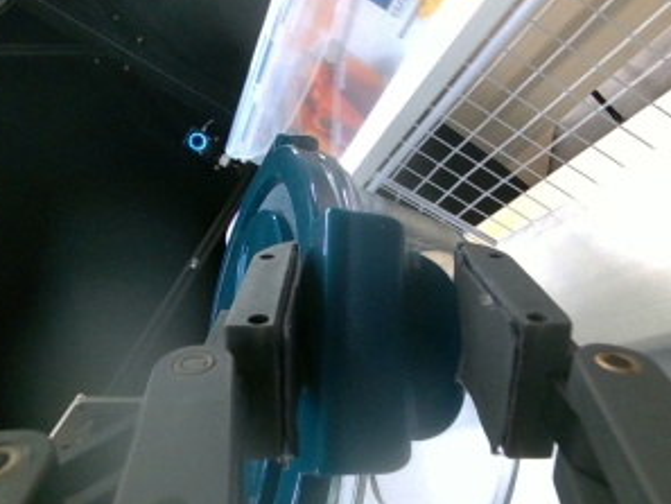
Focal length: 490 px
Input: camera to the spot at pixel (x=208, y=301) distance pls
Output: About 1.416 m
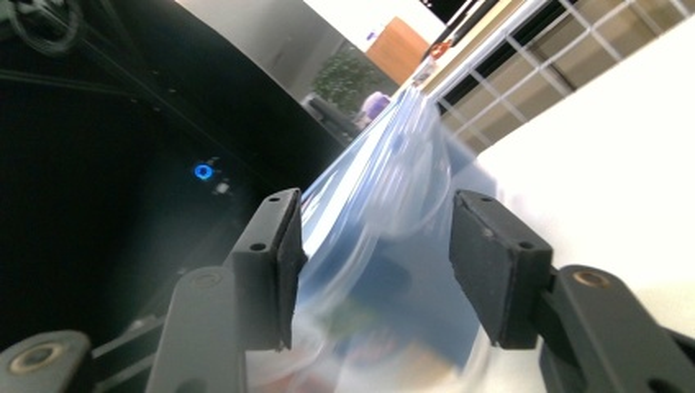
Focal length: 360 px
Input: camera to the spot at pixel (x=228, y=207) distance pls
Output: About 1.509 m
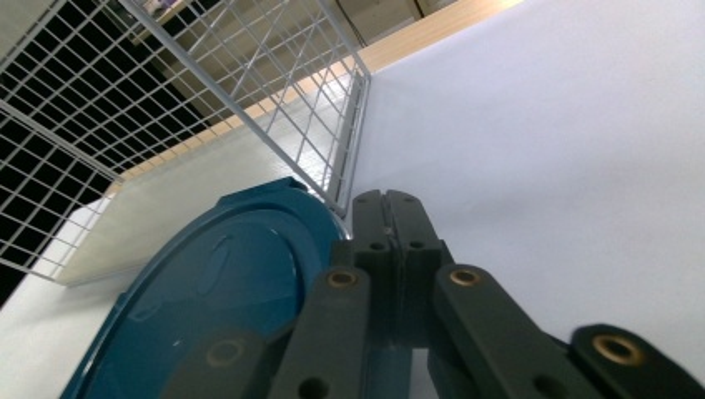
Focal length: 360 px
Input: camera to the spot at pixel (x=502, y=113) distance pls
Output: About 0.206 m
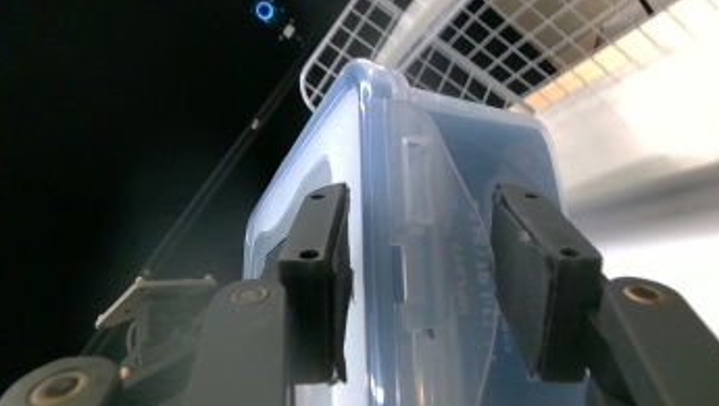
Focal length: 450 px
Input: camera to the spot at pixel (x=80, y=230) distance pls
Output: About 1.230 m
